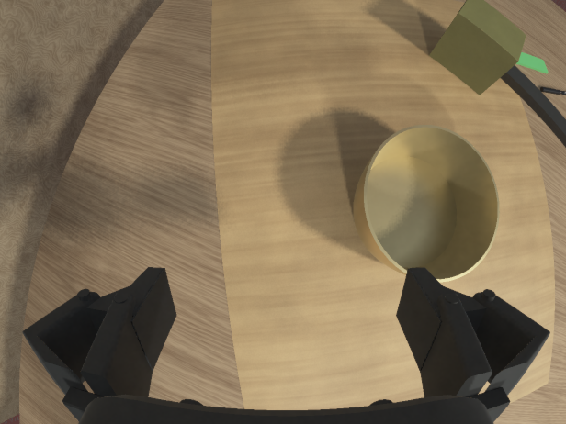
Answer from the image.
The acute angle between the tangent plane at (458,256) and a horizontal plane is 84°.
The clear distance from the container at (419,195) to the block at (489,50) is 9.0 centimetres.
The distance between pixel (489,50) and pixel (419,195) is 13.2 centimetres.
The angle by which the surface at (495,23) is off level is 0°.
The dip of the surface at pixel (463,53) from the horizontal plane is 90°.
